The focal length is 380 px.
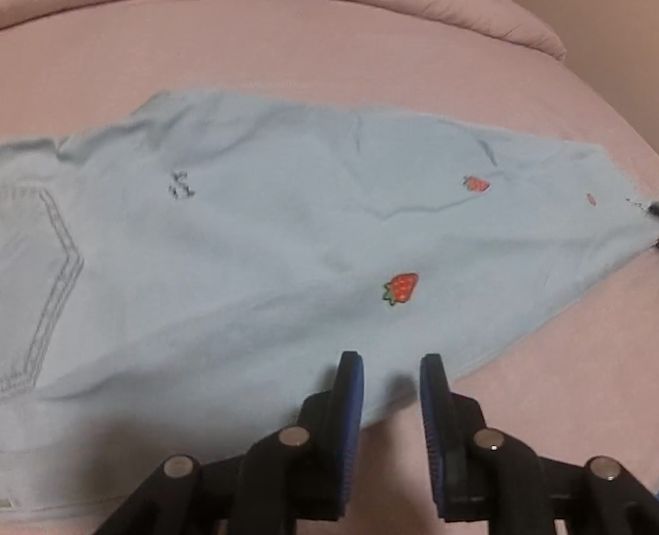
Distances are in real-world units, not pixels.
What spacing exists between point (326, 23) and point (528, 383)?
42.8 centimetres

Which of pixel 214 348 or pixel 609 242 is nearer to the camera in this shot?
pixel 214 348

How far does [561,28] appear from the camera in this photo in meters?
0.949

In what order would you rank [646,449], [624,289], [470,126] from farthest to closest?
[470,126]
[624,289]
[646,449]

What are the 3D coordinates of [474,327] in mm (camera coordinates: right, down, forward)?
(68, 29, 169)

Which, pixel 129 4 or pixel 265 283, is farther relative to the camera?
pixel 129 4

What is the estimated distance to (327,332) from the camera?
0.490 ft

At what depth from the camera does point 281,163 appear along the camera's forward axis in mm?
202

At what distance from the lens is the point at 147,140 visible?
18.8 cm

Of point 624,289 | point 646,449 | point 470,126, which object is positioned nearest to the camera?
point 646,449

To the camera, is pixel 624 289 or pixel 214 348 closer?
pixel 214 348

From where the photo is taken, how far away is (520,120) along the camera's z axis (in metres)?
0.366

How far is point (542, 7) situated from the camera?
38.50 inches

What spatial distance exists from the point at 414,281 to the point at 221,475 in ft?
0.418

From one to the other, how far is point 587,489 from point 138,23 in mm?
463

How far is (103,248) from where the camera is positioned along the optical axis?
0.146 meters

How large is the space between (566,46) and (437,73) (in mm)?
1035

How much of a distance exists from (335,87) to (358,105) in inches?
1.20

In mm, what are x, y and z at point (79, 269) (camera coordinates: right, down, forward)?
(-107, 1, 137)

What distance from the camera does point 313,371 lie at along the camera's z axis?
138 millimetres

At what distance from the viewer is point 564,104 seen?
46.9 centimetres

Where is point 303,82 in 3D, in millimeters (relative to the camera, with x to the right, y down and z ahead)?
(-26, -149, 284)
